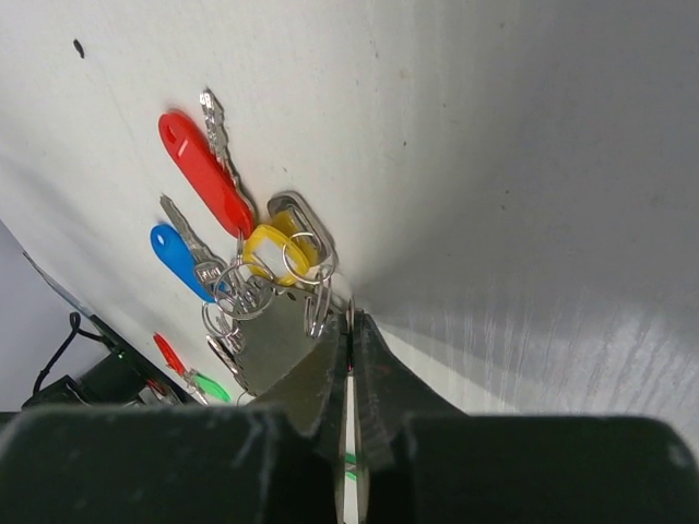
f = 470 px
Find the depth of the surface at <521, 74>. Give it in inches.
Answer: 3.0
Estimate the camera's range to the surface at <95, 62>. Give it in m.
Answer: 0.170
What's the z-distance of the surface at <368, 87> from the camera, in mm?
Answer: 98
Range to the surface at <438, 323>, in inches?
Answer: 5.3
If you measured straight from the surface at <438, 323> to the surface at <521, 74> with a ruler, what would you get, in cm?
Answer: 7.5
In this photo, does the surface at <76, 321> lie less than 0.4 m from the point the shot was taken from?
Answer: No.
